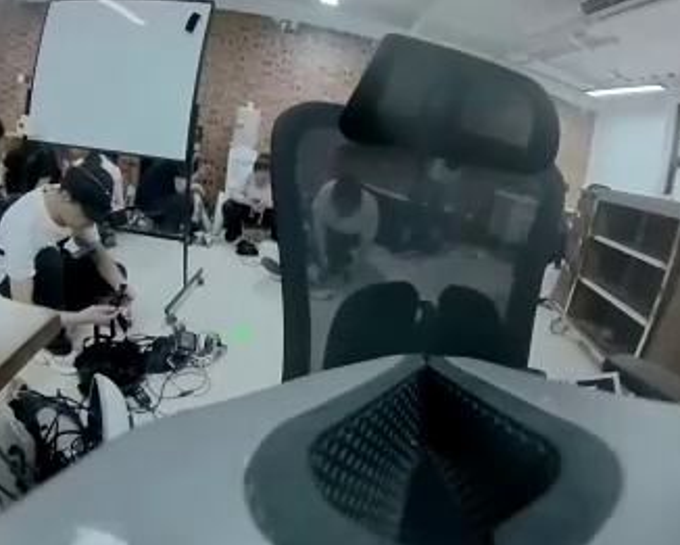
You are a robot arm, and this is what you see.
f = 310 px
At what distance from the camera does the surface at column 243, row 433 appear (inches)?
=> 3.0 inches.
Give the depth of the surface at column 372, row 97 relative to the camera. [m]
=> 0.402 meters.
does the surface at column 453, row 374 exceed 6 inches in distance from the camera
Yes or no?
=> No.
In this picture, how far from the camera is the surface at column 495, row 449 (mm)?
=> 80 millimeters.
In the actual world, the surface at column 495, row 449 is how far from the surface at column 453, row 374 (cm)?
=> 2.7 centimeters.
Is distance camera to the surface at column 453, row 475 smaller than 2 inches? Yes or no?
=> No.
